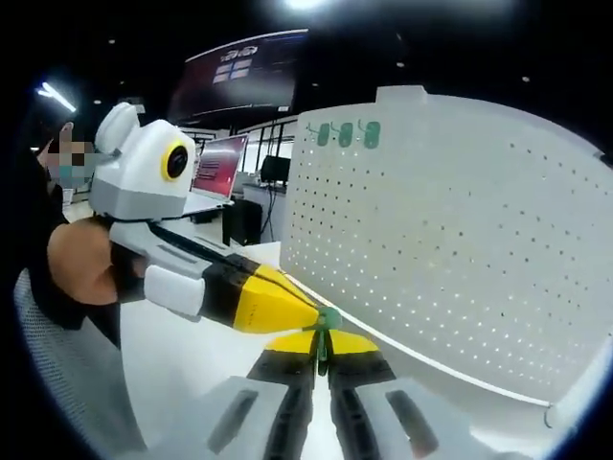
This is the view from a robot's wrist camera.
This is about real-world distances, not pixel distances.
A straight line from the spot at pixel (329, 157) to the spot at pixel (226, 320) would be 31.5 centimeters long.
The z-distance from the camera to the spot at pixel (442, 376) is 21.0 centimeters.
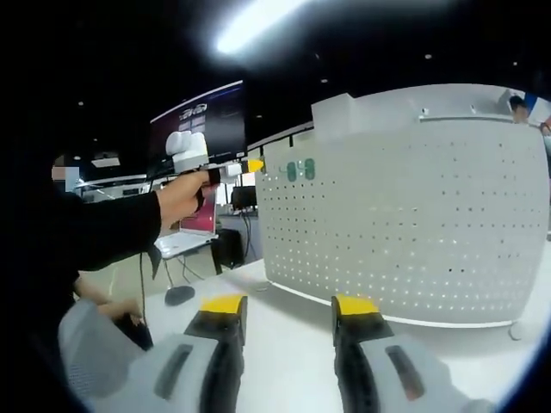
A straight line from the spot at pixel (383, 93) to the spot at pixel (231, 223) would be 328.2 centimeters long.
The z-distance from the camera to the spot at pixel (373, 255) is 30.5 centimeters.
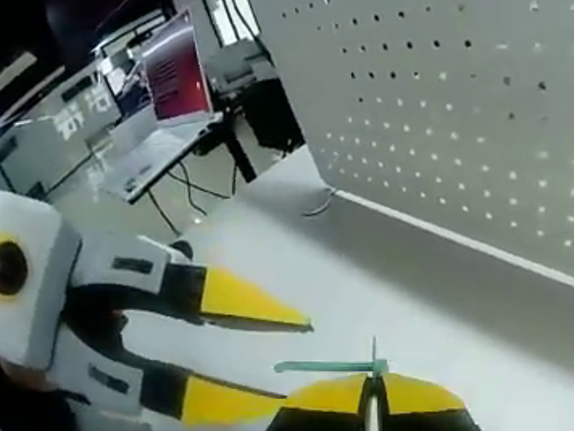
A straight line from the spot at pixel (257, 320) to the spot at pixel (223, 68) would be 413.4 centimeters long.
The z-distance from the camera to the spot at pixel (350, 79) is 30.5 centimeters.
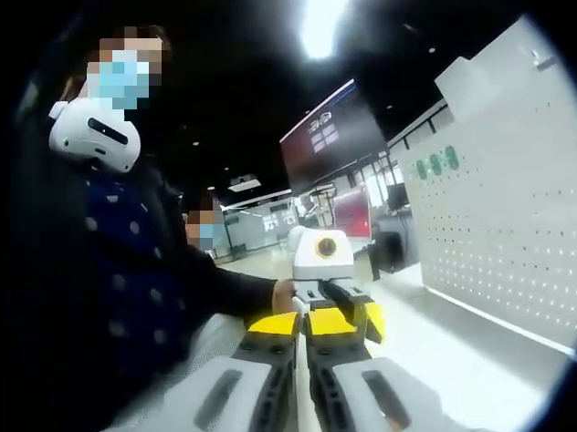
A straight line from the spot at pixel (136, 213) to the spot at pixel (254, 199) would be 497.0 centimeters long.
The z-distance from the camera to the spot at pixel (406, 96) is 232.0 centimeters.
